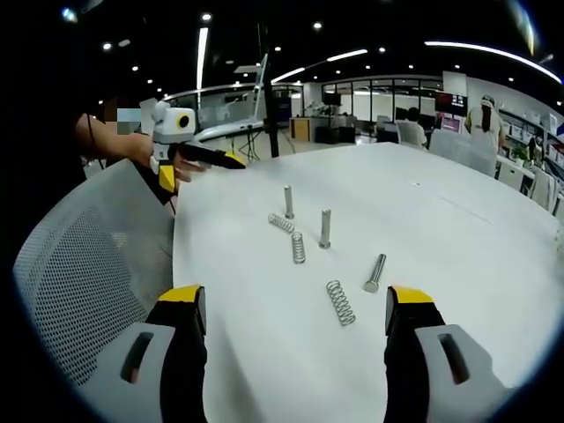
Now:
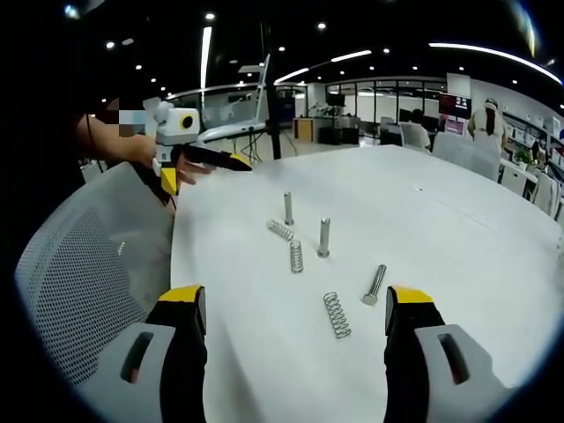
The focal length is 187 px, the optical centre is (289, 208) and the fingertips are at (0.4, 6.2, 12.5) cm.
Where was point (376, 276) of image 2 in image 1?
[376, 264]
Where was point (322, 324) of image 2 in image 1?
[325, 313]
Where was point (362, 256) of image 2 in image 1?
[362, 247]
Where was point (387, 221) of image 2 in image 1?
[385, 214]
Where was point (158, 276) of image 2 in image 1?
[159, 272]
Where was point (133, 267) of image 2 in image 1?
[134, 264]
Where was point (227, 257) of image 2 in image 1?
[228, 251]
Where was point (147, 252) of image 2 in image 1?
[148, 249]
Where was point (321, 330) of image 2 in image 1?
[324, 319]
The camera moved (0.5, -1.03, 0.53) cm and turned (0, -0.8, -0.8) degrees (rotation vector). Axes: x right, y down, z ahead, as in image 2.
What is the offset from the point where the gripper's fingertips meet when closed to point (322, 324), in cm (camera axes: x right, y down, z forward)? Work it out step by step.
Match in image 1: (325, 313)
Lens distortion: too large to triangulate
Depth ≈ 16.1 cm
Right of the camera ≈ 3.3 cm
Down from the camera ≈ 11.7 cm
Offset = (right, down, depth) − fingertips = (3.3, 11.7, 16.1) − (0.4, 6.2, 12.5) = (2.9, 5.5, 3.6) cm
Would closing now pinch that exact spot? no
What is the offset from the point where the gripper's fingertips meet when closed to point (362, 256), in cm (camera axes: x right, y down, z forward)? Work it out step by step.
Match in image 1: (362, 247)
Lens distortion: small
With the camera's turn undone = (362, 247) rotated by (0, 0.8, 0.8) degrees = (364, 248)
Disparity in y = 248 − 256 = -8 px, too small to triangulate
Depth ≈ 24.3 cm
Right of the camera ≈ 10.3 cm
Down from the camera ≈ 6.8 cm
Offset = (right, down, depth) − fingertips = (10.3, 6.8, 24.3) − (0.4, 6.2, 12.5) = (9.9, 0.6, 11.8) cm
Would closing now pinch that exact spot? no
